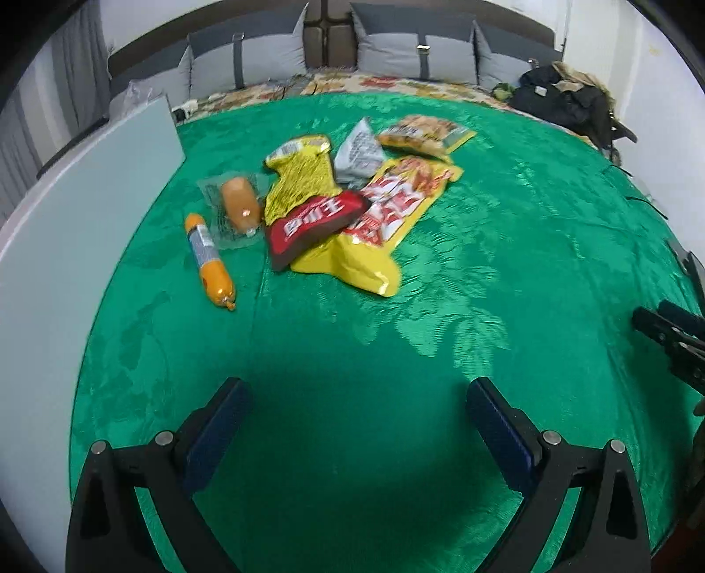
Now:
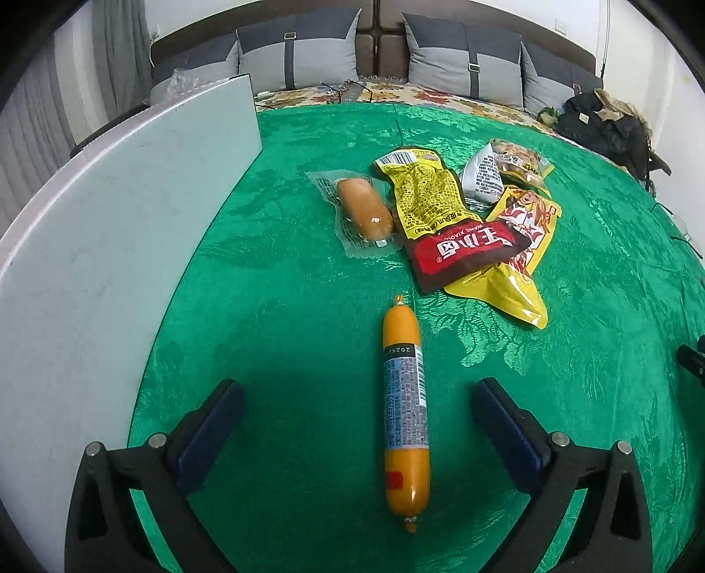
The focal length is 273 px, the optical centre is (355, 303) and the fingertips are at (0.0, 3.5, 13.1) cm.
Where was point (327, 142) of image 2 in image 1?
[242, 143]
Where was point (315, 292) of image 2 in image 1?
[189, 285]
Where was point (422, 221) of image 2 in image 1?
[280, 206]
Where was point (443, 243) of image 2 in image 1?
[289, 223]
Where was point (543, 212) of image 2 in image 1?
[428, 177]
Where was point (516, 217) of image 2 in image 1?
[383, 186]
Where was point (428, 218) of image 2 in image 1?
[284, 203]
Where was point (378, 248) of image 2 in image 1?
[247, 238]
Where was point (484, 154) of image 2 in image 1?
[357, 131]
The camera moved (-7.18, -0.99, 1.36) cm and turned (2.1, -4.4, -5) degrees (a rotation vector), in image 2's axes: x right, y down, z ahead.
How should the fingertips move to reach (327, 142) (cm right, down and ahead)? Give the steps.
Match in image 1: (242, 143)
Lens distortion: too large to triangulate
Estimated depth ≈ 27.8 cm
Right of the camera ≈ -3.3 cm
Down from the camera ≈ -18.9 cm
Offset = (right, down, depth) - fingertips = (-3.3, -18.9, 27.8) - (0.0, 3.5, 13.1) = (-3.3, -22.4, 14.7) cm
If I closed now, would that point be between the fingertips? no
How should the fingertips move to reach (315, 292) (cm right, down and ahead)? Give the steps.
Match in image 1: (189, 285)
Lens distortion: too large to triangulate
Estimated depth ≈ 14.7 cm
Right of the camera = (x - centre x) · depth / focal length = (315 - 355) · 14.7 / 273 = -2.2 cm
Down from the camera = (y - centre y) · depth / focal length = (292 - 303) · 14.7 / 273 = -0.6 cm
Offset = (right, down, depth) - fingertips = (-2.2, -0.6, 14.7) - (0.0, 3.5, 13.1) = (-2.2, -4.1, 1.6) cm
If I closed now, would that point be between the fingertips? no
